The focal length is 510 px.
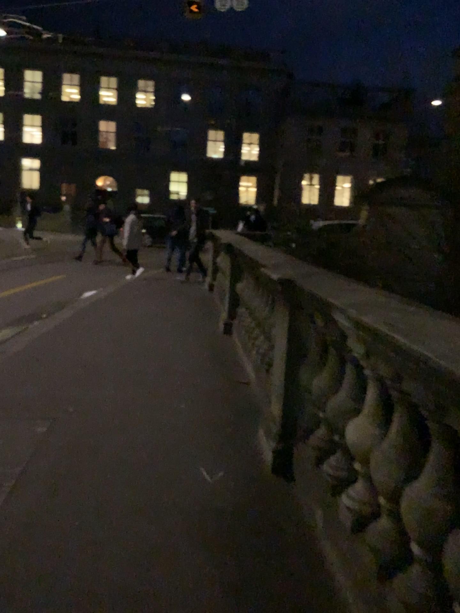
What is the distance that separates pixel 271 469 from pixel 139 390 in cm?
145

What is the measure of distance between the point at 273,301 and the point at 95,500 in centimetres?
197

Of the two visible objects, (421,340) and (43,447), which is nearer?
(421,340)

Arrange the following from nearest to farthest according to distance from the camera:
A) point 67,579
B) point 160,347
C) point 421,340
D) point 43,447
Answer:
point 421,340 < point 67,579 < point 43,447 < point 160,347

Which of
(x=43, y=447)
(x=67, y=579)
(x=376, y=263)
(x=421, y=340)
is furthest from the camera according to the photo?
(x=43, y=447)

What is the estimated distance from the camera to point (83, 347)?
4.85 m

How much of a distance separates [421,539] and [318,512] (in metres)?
0.87

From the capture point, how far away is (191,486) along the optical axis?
8.31ft

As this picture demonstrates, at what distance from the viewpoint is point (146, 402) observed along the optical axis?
3.61 m

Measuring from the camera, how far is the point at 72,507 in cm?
231

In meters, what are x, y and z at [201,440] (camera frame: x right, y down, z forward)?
(-0.16, 0.84, 3.05)

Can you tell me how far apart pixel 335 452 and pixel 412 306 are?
3.08ft

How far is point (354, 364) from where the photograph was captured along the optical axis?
2131mm

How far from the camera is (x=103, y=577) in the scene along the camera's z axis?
1.88m

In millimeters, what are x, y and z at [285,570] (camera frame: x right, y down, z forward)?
(215, 1038, 1974)

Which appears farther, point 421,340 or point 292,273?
point 292,273

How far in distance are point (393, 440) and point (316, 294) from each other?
71 centimetres

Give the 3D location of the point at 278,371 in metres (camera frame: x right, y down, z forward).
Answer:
(0.31, 0.45, 3.23)

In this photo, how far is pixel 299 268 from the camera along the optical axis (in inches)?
112

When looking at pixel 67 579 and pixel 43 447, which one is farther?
pixel 43 447

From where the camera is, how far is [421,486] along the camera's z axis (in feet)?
4.75

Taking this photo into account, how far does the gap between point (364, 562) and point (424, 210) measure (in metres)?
1.37

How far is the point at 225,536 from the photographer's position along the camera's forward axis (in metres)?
2.15
